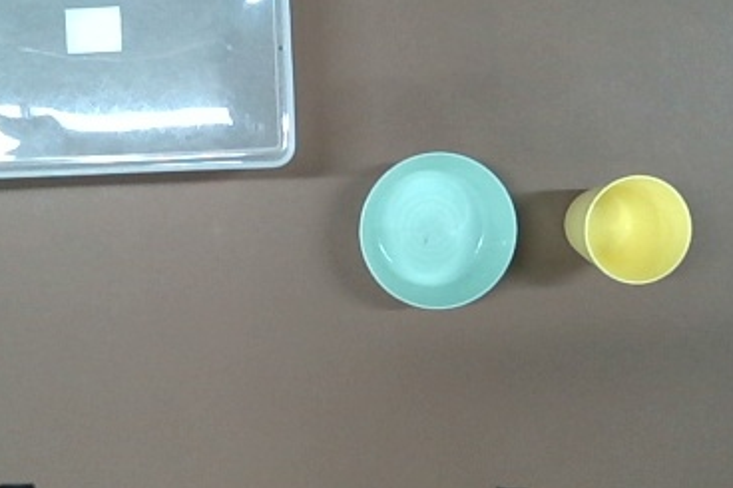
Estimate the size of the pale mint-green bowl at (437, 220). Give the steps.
Actual size ≈ 12.4 cm
Edges: (382, 286), (493, 175)
Apparent size = √((493 − 382)² + (286 − 175)²) = 157 px
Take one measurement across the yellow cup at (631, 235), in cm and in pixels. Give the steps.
Actual size ≈ 8.1 cm
Edges: (612, 181), (648, 281)
Apparent size = √((648 − 612)² + (281 − 181)²) = 106 px
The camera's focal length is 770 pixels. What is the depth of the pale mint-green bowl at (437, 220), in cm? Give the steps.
Depth = focal length × actual size / apparent size = 770 × 12.4 / 157 = 60.8 cm
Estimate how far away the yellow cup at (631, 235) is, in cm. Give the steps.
Depth = focal length × actual size / apparent size = 770 × 8.1 / 106 = 58.8 cm
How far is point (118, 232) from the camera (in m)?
0.636
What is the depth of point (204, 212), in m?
0.634
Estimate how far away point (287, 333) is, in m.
0.640
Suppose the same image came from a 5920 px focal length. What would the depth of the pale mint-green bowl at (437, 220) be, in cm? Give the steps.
Depth = focal length × actual size / apparent size = 5920 × 12.4 / 157 = 467.6 cm
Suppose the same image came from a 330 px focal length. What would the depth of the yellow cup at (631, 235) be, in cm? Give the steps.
Depth = focal length × actual size / apparent size = 330 × 8.1 / 106 = 25.2 cm
